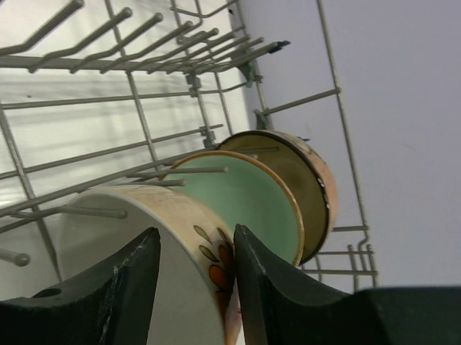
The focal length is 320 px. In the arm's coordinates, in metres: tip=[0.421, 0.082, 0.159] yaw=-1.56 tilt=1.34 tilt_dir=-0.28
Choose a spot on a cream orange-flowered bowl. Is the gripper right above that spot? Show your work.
Cream orange-flowered bowl: pixel (183, 218)
Where the gripper would land: (197, 233)
Error right in the picture ~ -0.012 m
Error up in the picture ~ 0.004 m
Picture right, in the arm's axes = (cos(yaw), sin(yaw)) = (cos(-1.56), sin(-1.56)) = (0.011, -1.000)
Picture up, in the arm's axes = (-sin(yaw), cos(yaw)) = (1.000, 0.011)
Move = error right * picture right + error up * picture up = -0.012 * (0.011, -1.000) + 0.004 * (1.000, 0.011) = (0.004, 0.012) m
Target = tip + move = (0.421, 0.082) + (0.004, 0.012) = (0.425, 0.094) m
Length of the move = sqrt(0.004**2 + 0.012**2) = 0.013 m
Lined up (within 0.02 m)? 0.013 < 0.02, so yes
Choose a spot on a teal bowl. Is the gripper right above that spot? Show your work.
Teal bowl: pixel (250, 198)
Where the gripper would land: (197, 233)
Error right in the picture ~ 0.086 m
Error up in the picture ~ 0.043 m
Picture right, in the arm's axes = (cos(yaw), sin(yaw)) = (cos(-1.56), sin(-1.56)) = (0.011, -1.000)
Picture up, in the arm's axes = (-sin(yaw), cos(yaw)) = (1.000, 0.011)
Move = error right * picture right + error up * picture up = 0.086 * (0.011, -1.000) + 0.043 * (1.000, 0.011) = (0.044, -0.086) m
Target = tip + move = (0.421, 0.082) + (0.044, -0.086) = (0.465, -0.004) m
Length of the move = sqrt(0.044**2 + (-0.086)**2) = 0.097 m
Lined up (within 0.02 m)? 0.097 >= 0.02, so no
